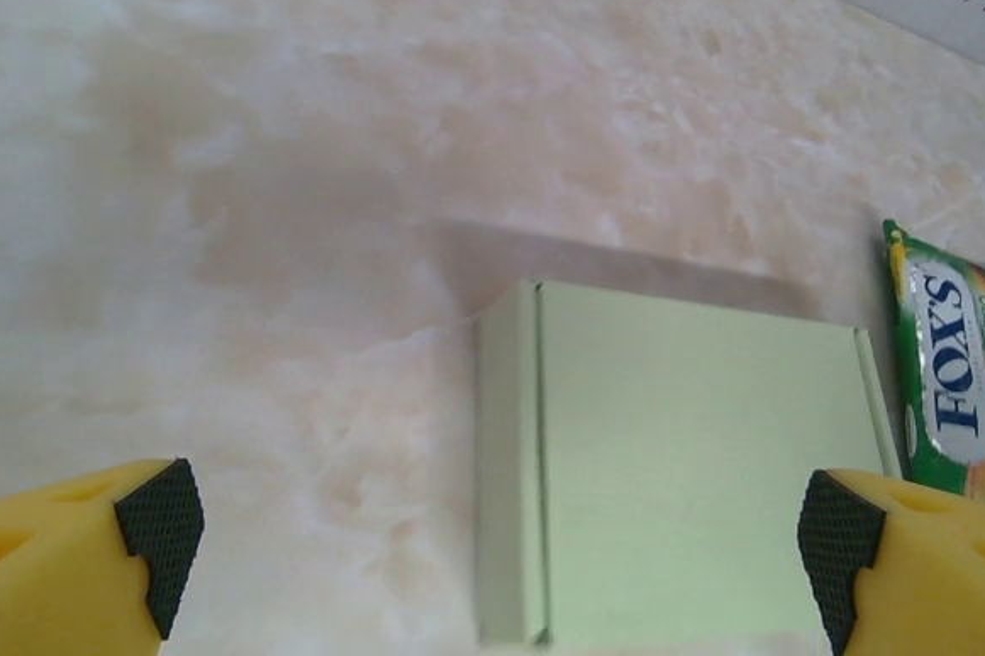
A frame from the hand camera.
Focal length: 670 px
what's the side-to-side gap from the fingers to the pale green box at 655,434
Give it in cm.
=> 4.8 cm right
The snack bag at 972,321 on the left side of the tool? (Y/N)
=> N
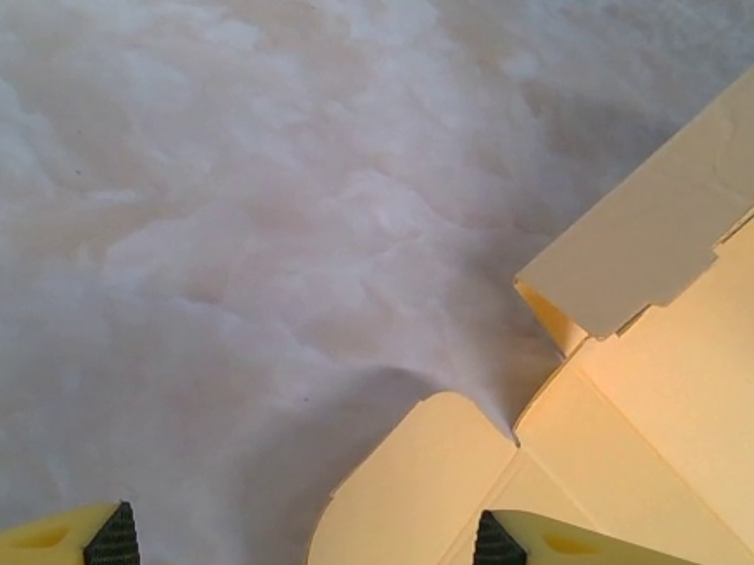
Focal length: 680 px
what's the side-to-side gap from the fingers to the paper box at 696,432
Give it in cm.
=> 12.7 cm right
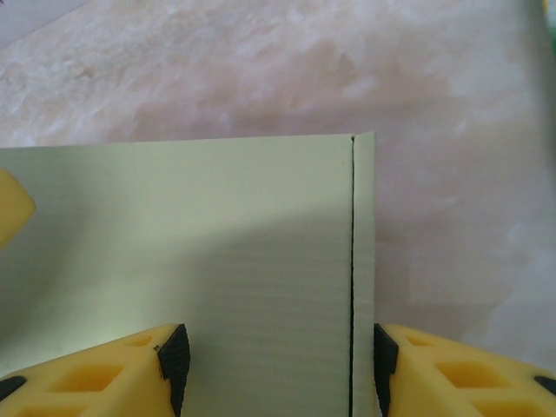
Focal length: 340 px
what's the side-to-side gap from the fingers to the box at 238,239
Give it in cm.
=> 1.2 cm left
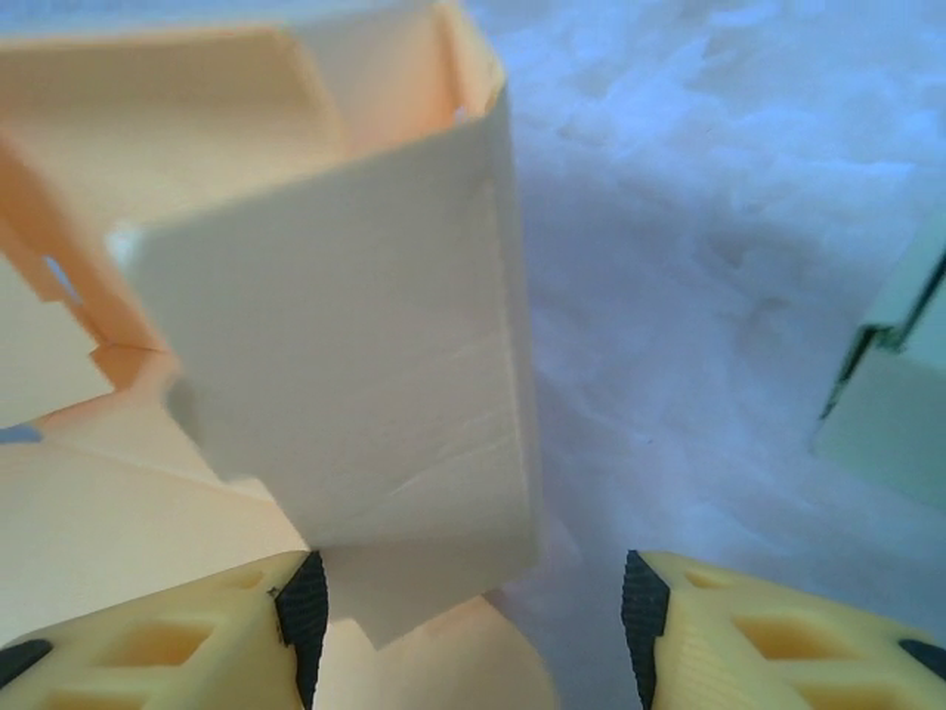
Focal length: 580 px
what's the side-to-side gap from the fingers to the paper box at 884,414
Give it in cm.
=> 8.1 cm right
